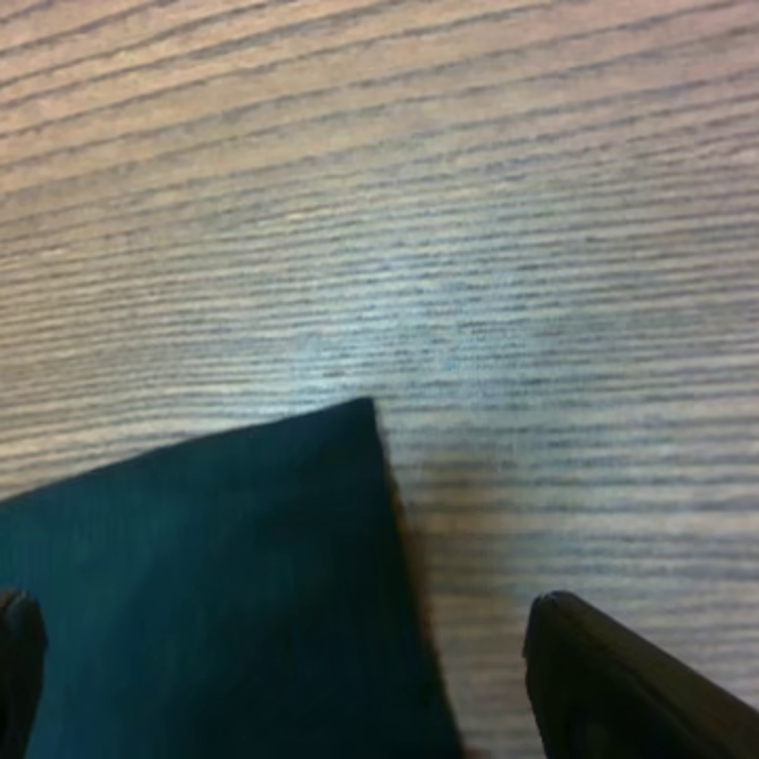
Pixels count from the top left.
| the black fabric at (x=207, y=561) L/R of the gripper | left |
| remaining stroke from fingertips to the black fabric at (x=207, y=561) (cm) | 5.3 |
